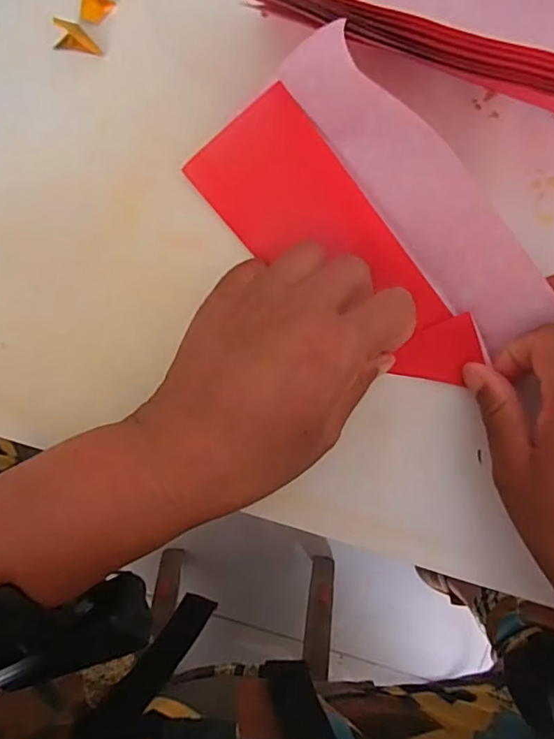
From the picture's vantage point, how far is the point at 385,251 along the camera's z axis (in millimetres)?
264

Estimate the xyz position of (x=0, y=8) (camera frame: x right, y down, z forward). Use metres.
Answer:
(-0.131, -0.171, 0.266)

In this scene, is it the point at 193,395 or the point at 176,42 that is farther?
the point at 176,42

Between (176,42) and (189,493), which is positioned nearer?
(189,493)

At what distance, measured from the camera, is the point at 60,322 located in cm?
27.5

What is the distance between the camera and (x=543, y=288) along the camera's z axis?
9.90 inches

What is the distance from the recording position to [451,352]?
0.886 feet

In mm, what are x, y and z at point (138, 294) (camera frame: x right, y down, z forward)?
(-69, -38, 276)

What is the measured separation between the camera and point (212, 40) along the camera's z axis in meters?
0.271

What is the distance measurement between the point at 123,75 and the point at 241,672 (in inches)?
15.89

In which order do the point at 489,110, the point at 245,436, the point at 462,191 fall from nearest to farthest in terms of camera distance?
the point at 245,436 < the point at 462,191 < the point at 489,110

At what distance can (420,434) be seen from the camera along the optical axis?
0.949 feet

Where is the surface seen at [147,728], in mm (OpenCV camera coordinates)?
(-81, 225, 340)

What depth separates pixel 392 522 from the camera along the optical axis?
28.6cm

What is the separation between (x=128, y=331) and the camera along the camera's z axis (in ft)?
0.907

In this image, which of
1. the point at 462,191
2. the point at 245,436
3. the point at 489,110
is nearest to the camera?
the point at 245,436

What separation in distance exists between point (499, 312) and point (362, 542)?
14.0 centimetres

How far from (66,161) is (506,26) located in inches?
9.06

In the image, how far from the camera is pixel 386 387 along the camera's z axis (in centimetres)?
29.2

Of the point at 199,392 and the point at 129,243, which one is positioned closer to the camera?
the point at 199,392

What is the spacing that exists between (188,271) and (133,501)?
121 mm

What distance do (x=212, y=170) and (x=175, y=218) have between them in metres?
0.030

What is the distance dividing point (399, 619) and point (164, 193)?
0.665 m
